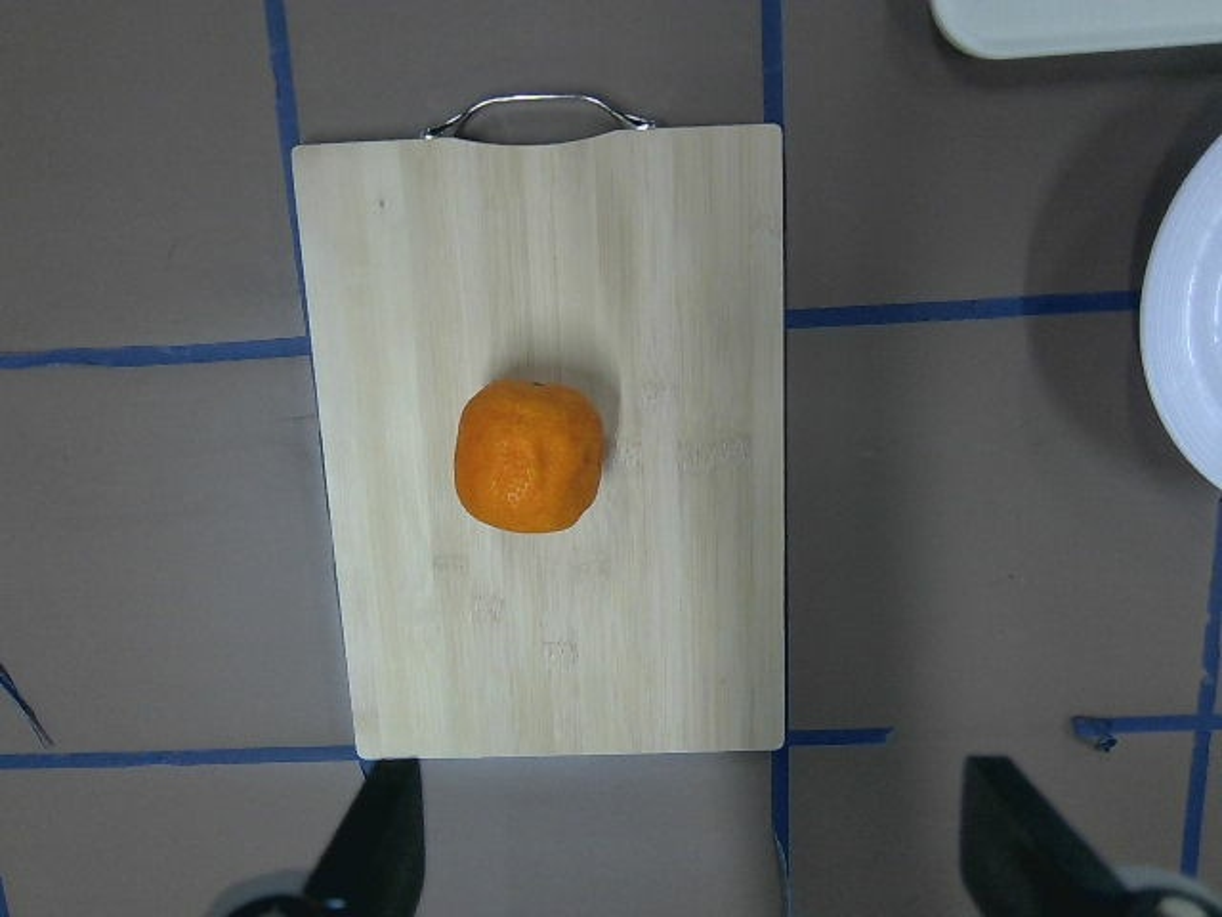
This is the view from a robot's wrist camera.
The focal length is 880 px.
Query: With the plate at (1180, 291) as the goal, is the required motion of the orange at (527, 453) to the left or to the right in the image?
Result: right
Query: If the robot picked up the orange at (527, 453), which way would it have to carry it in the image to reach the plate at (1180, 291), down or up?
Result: up
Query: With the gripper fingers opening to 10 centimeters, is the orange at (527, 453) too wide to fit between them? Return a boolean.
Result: false
